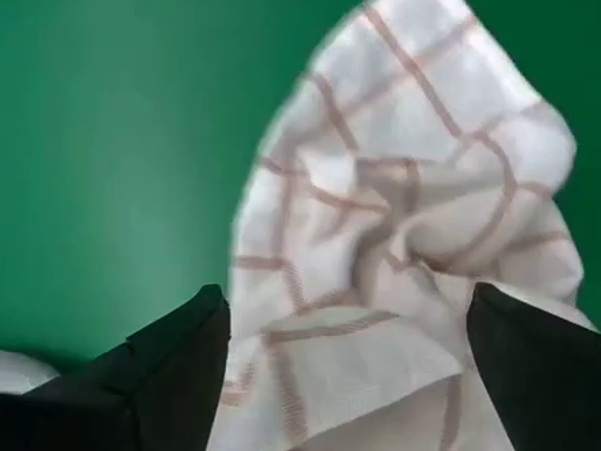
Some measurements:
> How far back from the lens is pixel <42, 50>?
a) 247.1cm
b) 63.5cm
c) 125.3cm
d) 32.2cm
d
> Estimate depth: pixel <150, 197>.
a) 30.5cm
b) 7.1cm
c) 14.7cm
a
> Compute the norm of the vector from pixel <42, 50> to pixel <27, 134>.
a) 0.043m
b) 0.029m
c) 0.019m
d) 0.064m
d
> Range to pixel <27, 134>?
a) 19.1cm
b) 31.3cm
b
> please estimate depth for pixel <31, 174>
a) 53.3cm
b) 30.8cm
b
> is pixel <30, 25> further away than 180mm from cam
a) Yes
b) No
a
